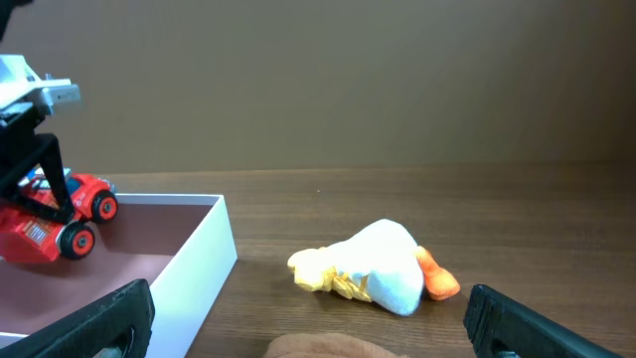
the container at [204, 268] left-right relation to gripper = left
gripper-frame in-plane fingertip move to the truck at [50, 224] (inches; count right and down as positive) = (-9.1, 3.2)
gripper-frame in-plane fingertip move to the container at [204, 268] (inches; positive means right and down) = (-4.5, 5.8)
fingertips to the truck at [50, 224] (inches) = 11.6
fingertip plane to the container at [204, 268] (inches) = 7.3
